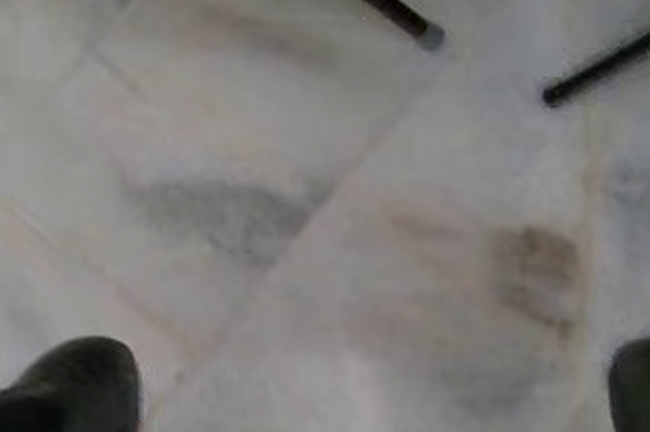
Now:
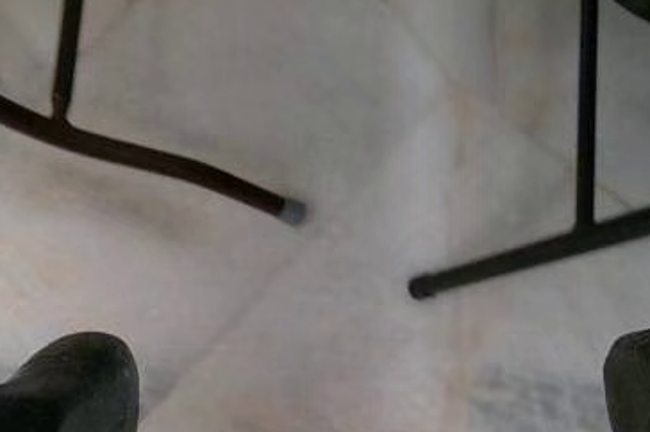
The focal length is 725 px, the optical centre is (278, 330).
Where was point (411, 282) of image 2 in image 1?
[542, 93]
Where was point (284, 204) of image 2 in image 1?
[427, 28]
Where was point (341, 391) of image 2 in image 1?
[488, 189]
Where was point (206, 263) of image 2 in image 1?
[352, 86]
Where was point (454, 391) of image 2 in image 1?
[590, 185]
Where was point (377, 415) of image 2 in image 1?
[523, 208]
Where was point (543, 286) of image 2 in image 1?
out of view
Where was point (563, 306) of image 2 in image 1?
out of view
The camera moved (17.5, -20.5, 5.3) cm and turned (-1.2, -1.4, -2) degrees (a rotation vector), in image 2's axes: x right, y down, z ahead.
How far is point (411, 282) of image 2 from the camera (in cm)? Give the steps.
In image 1: (542, 93)
Lens distortion: small
Without the rotation = (542, 93) rotated by (1.2, 1.4, 2) degrees = (573, 84)
Disparity in y = 84 − 282 = -198 px
Pixels from centre = 84 − 330 = -246 px
Depth = (focal length × move down − pixels from centre × move ahead) ÷ disparity = (725 × (-20.5) − (-246) × 5.3) ÷ (-198) = (-14862.5 − (-1303.8)) ÷ (-198) = -13558.7 ÷ (-198) = 68.5 cm
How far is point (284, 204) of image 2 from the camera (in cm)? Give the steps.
In image 1: (427, 28)
Lens distortion: small
Without the rotation = (427, 28) rotated by (1.2, 1.4, 2) degrees = (458, 14)
Disparity in y = 14 − 204 = -190 px
Pixels from centre = 14 − 330 = -316 px
Depth = (focal length × move down − pixels from centre × move ahead) ÷ disparity = (725 × (-20.5) − (-316) × 5.3) ÷ (-190) = (-14862.5 − (-1674.8)) ÷ (-190) = -13187.7 ÷ (-190) = 69.4 cm
